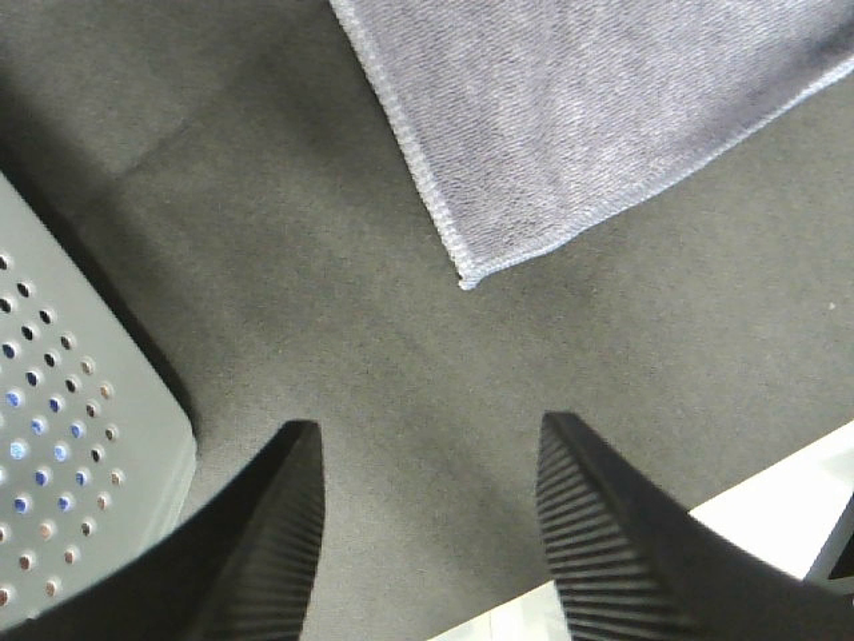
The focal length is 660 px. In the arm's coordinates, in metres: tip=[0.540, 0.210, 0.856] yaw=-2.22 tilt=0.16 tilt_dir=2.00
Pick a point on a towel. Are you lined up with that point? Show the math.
Towel: at (541, 114)
Spot straight below the gripper: (448, 209)
Offset right in the image ≈ 0.028 m
Offset up in the image ≈ 0.034 m
Image right, in the arm's axes = (cos(yaw), sin(yaw)) = (cos(-2.22), sin(-2.22)) = (-0.605, -0.797)
Image up, in the arm's axes = (-sin(yaw), cos(yaw)) = (0.797, -0.605)
Move = offset right × image right + offset up × image up = 0.028 × (-0.605, -0.797) + 0.034 × (0.797, -0.605) = (0.010, -0.043) m
Target = tip + move = (0.540, 0.210) + (0.010, -0.043) = (0.550, 0.167) m
Length of the move = √(0.010² + (-0.043)²) = 0.044 m
Lined up (within 0.02 m)? 0.044 ≥ 0.02, so no
